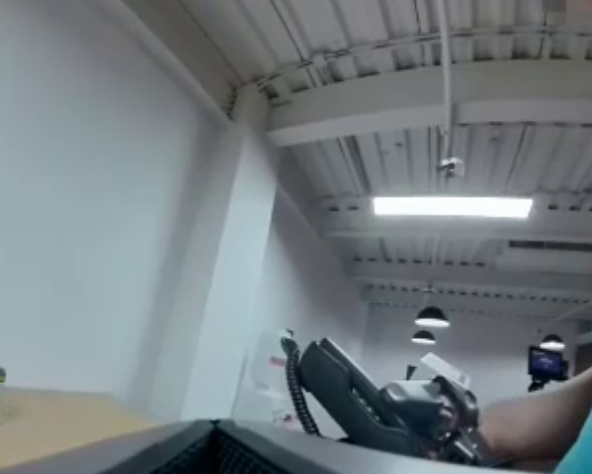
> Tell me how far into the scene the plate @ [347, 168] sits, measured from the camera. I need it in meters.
I'd need a view that shows the plate, and this one doesn't.
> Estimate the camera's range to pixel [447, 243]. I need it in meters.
Maybe 3.98m.
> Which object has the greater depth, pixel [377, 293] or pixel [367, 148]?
Pixel [377, 293] is further away.
